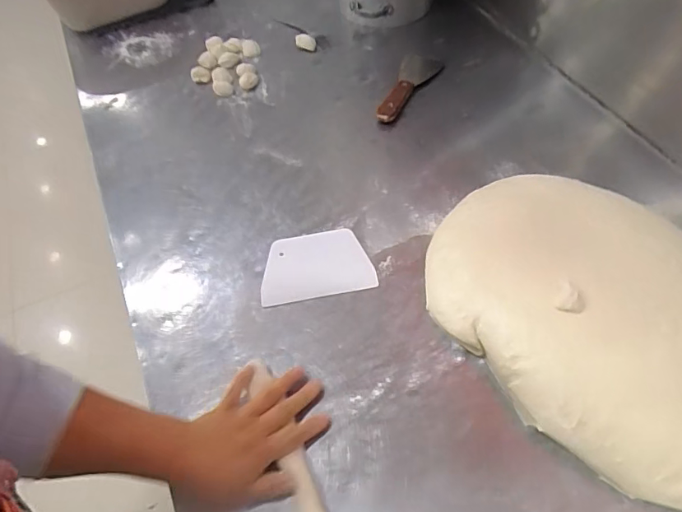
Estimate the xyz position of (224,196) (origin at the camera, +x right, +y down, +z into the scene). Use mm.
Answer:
(-179, -92, 731)

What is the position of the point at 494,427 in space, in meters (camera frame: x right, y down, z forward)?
(0.163, 0.183, 0.508)

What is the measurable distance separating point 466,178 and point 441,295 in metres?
0.216

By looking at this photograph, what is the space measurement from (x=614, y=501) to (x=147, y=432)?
1.486ft

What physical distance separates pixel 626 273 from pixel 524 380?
6.77 inches

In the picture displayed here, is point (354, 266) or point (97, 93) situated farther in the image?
point (97, 93)

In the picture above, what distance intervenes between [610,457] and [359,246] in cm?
36.4

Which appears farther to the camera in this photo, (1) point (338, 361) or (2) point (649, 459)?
(1) point (338, 361)

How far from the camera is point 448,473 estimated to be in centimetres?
48.7

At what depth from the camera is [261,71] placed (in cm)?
88.7

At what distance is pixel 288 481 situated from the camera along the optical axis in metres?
0.482

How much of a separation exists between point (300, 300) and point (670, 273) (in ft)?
1.408

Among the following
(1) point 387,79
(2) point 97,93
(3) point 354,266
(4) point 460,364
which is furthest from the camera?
(2) point 97,93

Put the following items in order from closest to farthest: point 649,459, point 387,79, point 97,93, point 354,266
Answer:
point 649,459
point 354,266
point 387,79
point 97,93

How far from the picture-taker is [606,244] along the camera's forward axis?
1.806 ft

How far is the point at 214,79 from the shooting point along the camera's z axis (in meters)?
0.879

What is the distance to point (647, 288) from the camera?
20.53 inches

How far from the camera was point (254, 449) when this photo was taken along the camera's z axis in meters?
0.473

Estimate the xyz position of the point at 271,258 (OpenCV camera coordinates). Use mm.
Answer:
(-95, 3, 647)

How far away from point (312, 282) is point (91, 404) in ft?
0.927

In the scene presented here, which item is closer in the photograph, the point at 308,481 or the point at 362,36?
the point at 308,481

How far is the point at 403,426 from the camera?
0.516m

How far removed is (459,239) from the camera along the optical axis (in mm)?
609
